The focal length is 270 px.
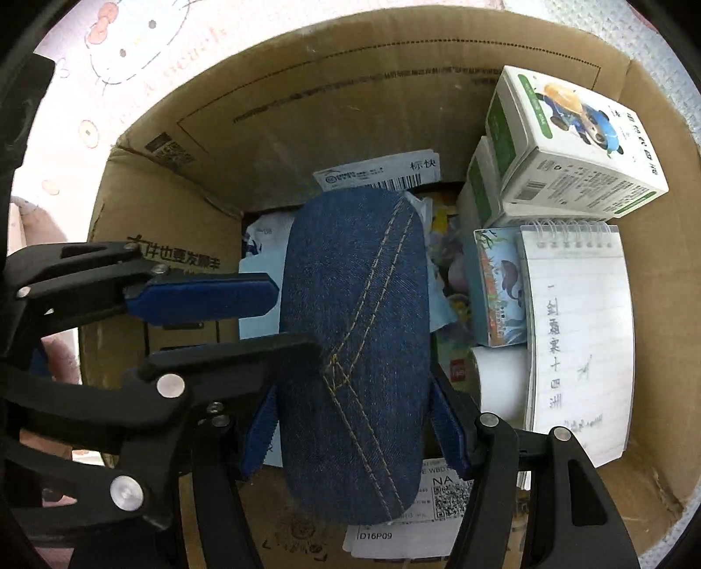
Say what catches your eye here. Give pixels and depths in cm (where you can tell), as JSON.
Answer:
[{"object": "spiral notebook", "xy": [578, 333]}, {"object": "small picture card pack", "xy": [500, 289]}, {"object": "cardboard box", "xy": [351, 110], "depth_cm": 11.7}, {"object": "denim case", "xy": [355, 328], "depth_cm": 9.7}]

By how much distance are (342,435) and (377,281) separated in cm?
6.0

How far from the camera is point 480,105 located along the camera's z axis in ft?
0.34

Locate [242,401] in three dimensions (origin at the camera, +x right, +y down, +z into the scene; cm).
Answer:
(-2.8, 2.8, 6.0)

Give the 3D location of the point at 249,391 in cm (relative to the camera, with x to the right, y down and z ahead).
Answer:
(-2.6, 2.5, 6.0)

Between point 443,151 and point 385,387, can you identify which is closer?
point 385,387

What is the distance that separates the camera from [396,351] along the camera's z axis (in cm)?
9.6

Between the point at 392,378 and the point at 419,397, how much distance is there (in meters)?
0.01

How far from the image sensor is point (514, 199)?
10.6 cm

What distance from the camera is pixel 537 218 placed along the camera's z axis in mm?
113

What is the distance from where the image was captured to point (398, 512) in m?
0.09

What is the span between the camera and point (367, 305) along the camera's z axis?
0.10 m

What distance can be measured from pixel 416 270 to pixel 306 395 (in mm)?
65

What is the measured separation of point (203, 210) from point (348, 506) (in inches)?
8.08

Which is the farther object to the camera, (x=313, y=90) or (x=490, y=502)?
(x=313, y=90)

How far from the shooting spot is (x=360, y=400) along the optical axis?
0.09 metres

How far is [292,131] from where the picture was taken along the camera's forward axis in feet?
0.43
